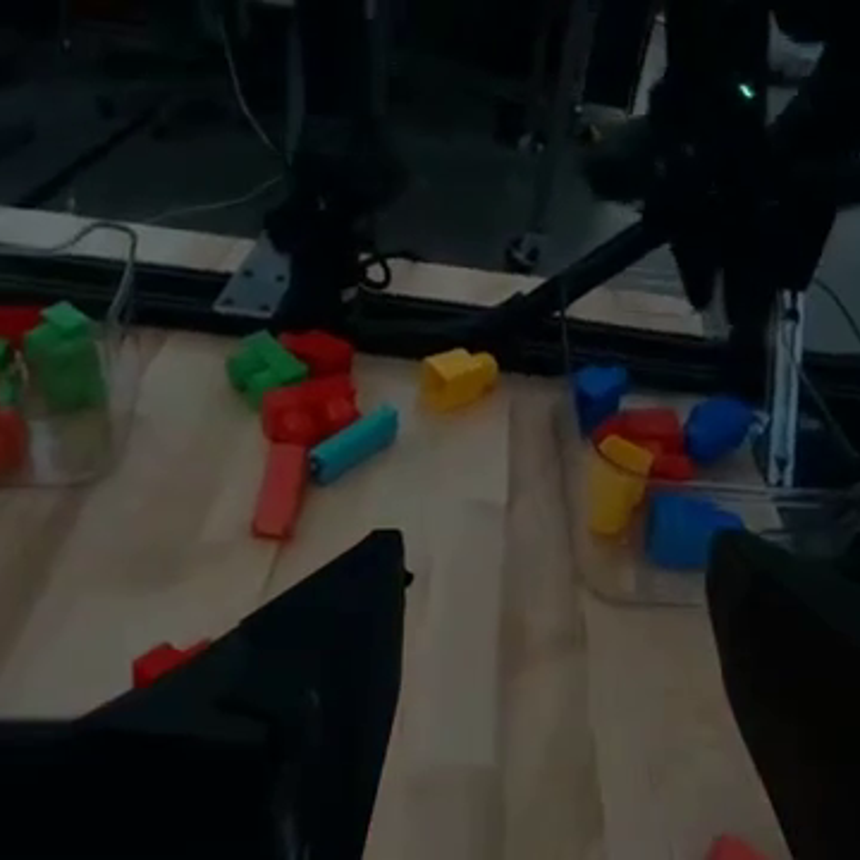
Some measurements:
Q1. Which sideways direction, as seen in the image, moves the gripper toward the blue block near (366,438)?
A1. left

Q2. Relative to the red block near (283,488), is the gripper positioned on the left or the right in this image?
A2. right

